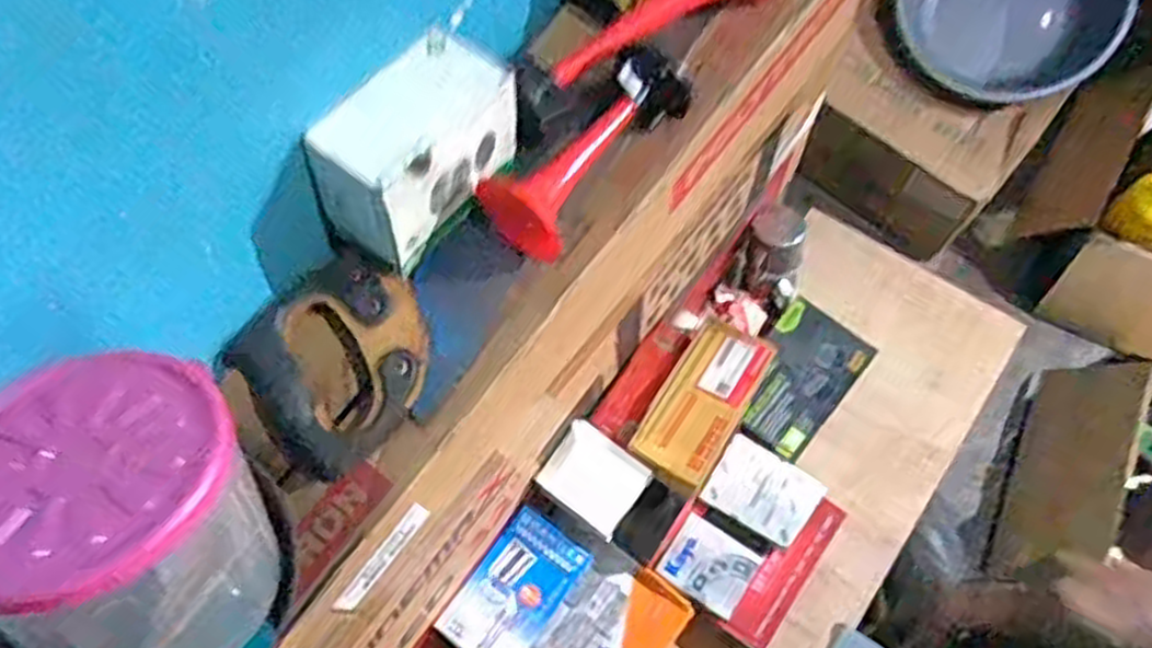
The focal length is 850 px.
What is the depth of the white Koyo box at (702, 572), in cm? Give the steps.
Endpoints: (672, 542), (746, 590)
True size ≈ 10.2 cm
Size in pixels = √((746 - 672)² + (590 - 542)²) = 88 px
Distance from the camera = focal length · true size / size in pixels = 850 · 10.2 / 88 = 98.5 cm
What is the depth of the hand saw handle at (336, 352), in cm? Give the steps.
Endpoints: (257, 418), (418, 303)
True size ≈ 12.3 cm
Size in pixels = √((418 - 257)² + (418 - 303)²) = 198 px
Distance from the camera = focal length · true size / size in pixels = 850 · 12.3 / 198 = 52.8 cm
